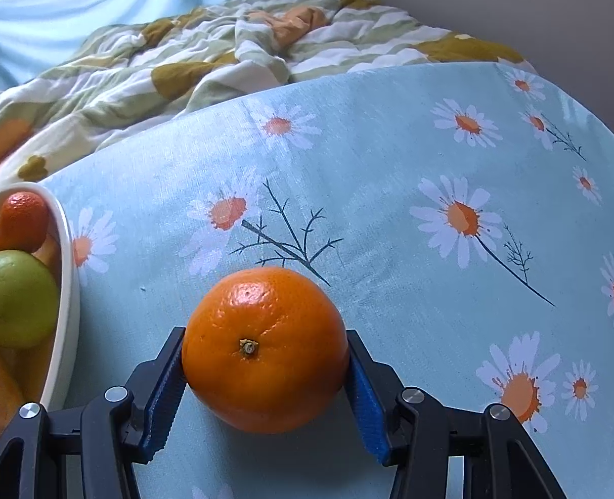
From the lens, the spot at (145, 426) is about 60 mm away.
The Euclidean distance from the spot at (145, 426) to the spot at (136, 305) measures 92 mm.
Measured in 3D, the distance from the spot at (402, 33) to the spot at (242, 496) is 885 mm.
